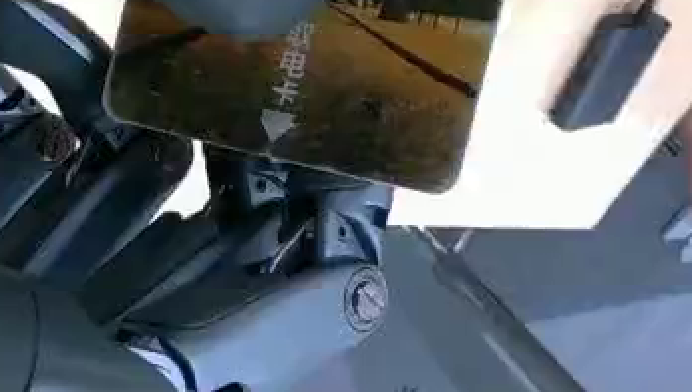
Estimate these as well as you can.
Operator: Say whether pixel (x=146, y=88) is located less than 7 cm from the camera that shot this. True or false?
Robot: false
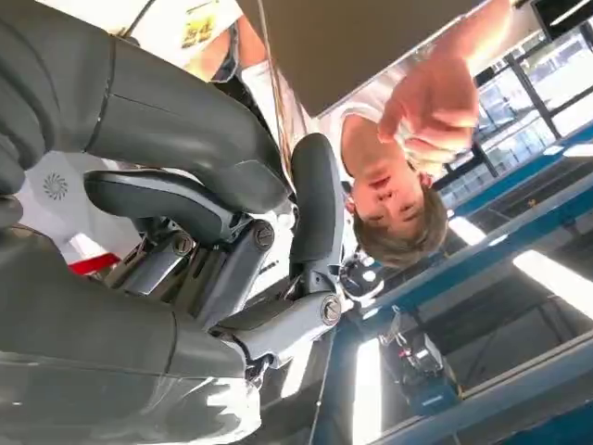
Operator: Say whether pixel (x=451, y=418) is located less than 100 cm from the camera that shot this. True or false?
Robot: false
